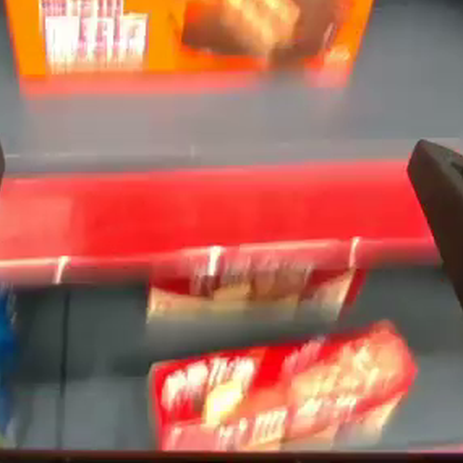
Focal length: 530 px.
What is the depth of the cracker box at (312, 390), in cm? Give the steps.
True size ≈ 25.1 cm
Endpoints: (153, 419), (415, 372)
Apparent size = sqrt((415 - 153)^2 + (419 - 372)^2) = 266 px
Distance from the camera = focal length * true size / apparent size = 530 * 25.1 / 266 = 50.0 cm
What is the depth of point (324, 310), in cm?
65.4
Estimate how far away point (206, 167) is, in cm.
24.8
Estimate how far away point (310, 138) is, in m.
0.254
